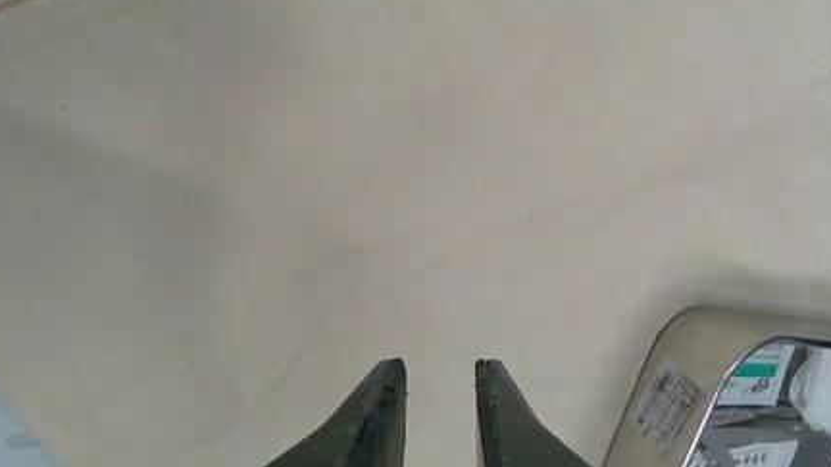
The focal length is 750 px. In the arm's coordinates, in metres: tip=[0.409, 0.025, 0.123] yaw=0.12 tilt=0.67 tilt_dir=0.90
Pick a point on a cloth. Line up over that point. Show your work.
Cloth: pixel (610, 54)
Spot straight below the gripper: (285, 208)
Offset right in the picture ≈ 0.125 m
Offset up in the picture ≈ 0.039 m
Picture right, in the arm's axes = (cos(yaw), sin(yaw)) = (cos(0.12), sin(0.12)) = (0.993, 0.120)
Picture up, in the arm's axes = (-sin(yaw), cos(yaw)) = (-0.120, 0.993)
Move = offset right × picture right + offset up × picture up = 0.125 × (0.993, 0.120) + 0.039 × (-0.120, 0.993) = (0.119, 0.054) m
Goal = tip + move = (0.409, 0.025) + (0.119, 0.054) = (0.528, 0.079) m
Distance to move = √(0.119² + 0.054²) = 0.131 m
Lined up before the move (within 0.02 m)? 0.131 ≥ 0.02, so no
